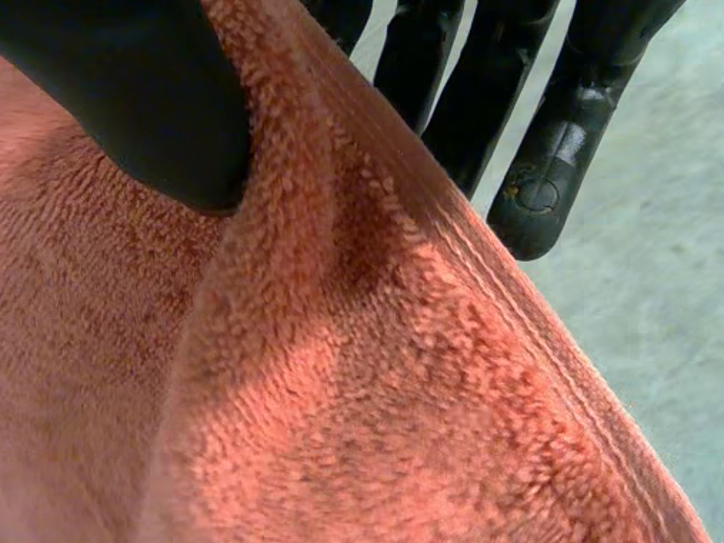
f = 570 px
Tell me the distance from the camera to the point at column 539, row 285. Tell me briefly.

Approximately 658 mm.

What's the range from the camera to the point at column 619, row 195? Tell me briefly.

Somewhere near 615 mm.

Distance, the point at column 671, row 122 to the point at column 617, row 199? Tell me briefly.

Just about 96 mm.

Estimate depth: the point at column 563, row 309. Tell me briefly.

651 mm or so.

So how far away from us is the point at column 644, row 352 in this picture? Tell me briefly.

Depth: 625 mm.

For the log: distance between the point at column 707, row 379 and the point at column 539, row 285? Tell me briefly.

Just about 197 mm.

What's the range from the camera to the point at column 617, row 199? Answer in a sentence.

The point at column 617, row 199 sits about 616 mm away.

